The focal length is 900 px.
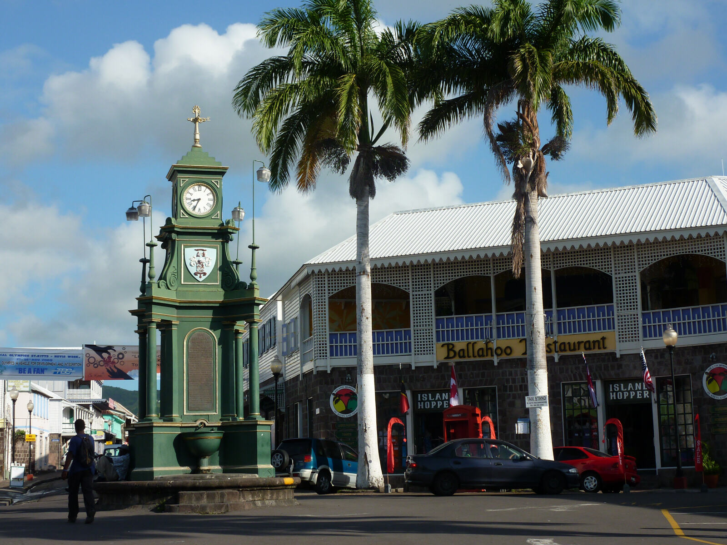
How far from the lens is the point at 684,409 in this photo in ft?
90.2

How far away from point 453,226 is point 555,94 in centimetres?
951

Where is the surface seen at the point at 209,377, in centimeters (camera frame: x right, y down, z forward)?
(-315, 215, 1845)

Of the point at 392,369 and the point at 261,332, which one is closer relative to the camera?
the point at 392,369

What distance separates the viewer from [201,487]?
1564cm

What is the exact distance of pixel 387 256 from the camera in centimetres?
3039

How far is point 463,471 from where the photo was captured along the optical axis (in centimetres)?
2016

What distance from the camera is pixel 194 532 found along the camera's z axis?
39.0 feet

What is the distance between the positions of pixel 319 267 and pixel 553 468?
42.6 feet

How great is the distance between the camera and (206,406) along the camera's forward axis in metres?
18.3

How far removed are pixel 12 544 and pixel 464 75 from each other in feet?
58.6

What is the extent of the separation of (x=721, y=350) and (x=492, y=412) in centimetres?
735

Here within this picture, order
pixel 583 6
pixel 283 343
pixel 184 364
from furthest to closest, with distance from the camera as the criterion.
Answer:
pixel 283 343, pixel 583 6, pixel 184 364

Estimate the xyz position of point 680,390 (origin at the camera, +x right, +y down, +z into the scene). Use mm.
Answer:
(9685, 3617, 27625)

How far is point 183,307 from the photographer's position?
61.2 ft

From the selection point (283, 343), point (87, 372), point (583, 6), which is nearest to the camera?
point (583, 6)

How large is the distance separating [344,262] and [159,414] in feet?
41.6

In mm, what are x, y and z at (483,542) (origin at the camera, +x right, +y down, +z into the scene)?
(1380, 3097, 10383)

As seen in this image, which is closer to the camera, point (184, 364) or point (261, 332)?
point (184, 364)

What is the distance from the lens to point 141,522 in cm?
1350

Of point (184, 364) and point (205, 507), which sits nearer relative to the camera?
point (205, 507)

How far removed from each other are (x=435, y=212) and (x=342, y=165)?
10766 mm

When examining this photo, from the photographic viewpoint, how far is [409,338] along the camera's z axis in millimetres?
30422
